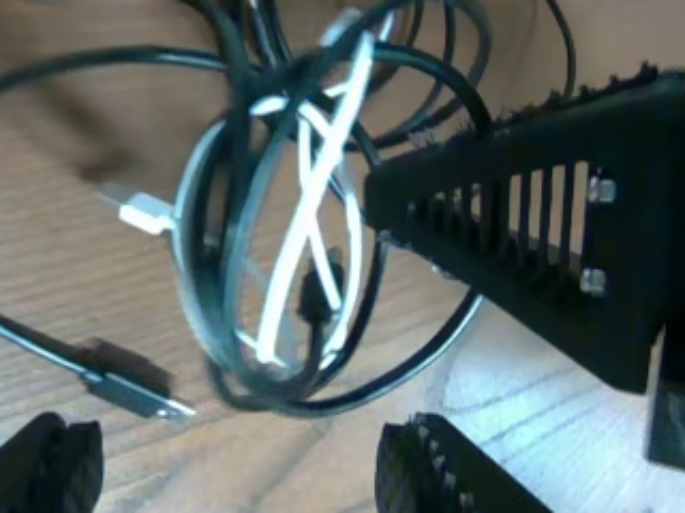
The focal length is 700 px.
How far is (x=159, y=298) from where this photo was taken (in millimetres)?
267

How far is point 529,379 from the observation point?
454 mm

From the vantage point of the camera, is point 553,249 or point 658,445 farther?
point 553,249

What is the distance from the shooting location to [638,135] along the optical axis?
14.2 cm

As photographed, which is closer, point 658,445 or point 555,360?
point 658,445

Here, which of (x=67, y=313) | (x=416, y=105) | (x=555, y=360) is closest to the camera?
(x=67, y=313)

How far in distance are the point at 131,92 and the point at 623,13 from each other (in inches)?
16.21

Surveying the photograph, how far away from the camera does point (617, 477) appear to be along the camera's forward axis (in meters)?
0.542

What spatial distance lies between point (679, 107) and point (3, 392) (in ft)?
0.694

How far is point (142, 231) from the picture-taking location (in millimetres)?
260

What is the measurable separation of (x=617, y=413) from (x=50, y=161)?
44.9 centimetres

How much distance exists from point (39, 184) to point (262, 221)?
0.099 metres

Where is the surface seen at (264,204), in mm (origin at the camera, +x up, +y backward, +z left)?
(23, -300, 35)

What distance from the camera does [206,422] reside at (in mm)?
286

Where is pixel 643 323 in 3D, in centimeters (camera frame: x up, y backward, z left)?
(-1.3, -15.0, -5.9)

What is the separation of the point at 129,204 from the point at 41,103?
0.049 m

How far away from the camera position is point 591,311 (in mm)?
157

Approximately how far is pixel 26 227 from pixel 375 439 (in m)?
0.206

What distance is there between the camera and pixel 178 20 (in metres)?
0.266

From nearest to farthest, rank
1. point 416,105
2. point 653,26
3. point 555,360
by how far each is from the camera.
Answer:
1. point 416,105
2. point 555,360
3. point 653,26

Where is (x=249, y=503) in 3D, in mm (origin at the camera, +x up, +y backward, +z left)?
(-106, -304, 41)

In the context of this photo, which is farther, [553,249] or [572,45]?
[572,45]

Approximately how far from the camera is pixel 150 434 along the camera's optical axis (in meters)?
0.267
